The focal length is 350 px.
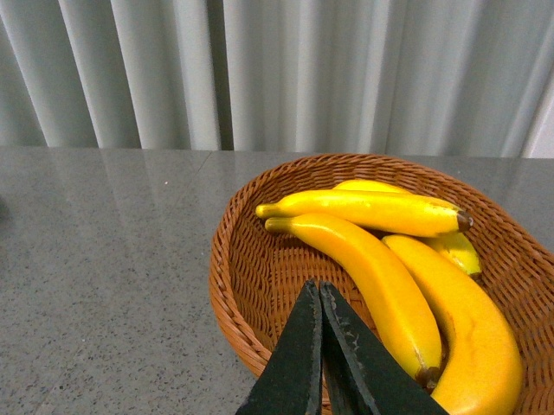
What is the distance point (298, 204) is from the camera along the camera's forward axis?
36.1 cm

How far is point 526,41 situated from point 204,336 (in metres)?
0.65

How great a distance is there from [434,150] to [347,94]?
0.643ft

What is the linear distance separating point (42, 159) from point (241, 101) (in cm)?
36.3

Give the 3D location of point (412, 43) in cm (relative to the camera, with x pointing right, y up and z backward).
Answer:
(22.0, 27.5, -55.8)

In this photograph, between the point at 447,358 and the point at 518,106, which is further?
the point at 518,106

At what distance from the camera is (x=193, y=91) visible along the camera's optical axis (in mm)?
597

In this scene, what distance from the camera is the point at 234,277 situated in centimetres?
26.1

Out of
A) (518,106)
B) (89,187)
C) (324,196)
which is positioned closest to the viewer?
(324,196)

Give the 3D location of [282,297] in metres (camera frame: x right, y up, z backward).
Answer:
(0.004, -0.075, -0.301)

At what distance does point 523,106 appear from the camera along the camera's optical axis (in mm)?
592

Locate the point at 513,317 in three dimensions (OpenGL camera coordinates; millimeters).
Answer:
(182, -82, -263)

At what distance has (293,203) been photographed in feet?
1.19

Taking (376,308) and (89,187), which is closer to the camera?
(376,308)

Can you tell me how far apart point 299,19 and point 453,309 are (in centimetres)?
47.3

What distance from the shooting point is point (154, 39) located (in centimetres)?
57.1

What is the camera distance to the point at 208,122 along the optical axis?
617 millimetres

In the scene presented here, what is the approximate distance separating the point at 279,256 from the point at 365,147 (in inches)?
14.52

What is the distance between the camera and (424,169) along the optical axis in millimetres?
400

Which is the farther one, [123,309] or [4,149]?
[4,149]

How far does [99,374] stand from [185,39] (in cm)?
50.1

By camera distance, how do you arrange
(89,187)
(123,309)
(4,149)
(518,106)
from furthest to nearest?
(4,149)
(518,106)
(89,187)
(123,309)

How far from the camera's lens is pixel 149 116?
24.42 inches
